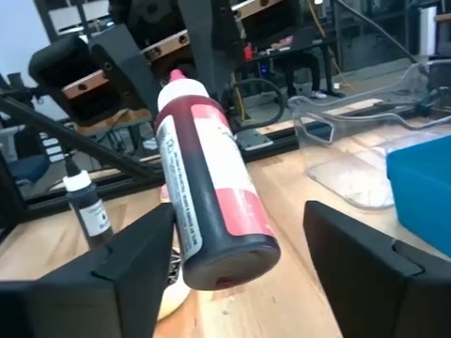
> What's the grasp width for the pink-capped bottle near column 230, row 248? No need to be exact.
29 mm
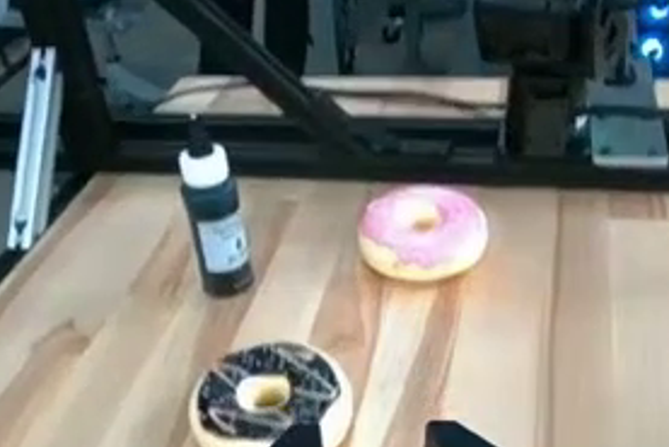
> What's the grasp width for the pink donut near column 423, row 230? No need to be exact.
79 mm
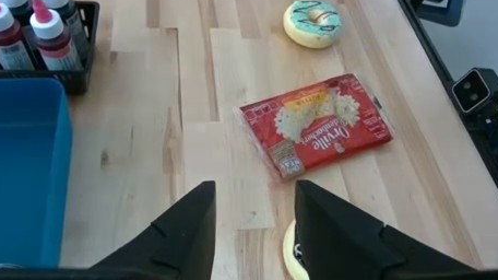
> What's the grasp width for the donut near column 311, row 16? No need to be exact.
78 mm
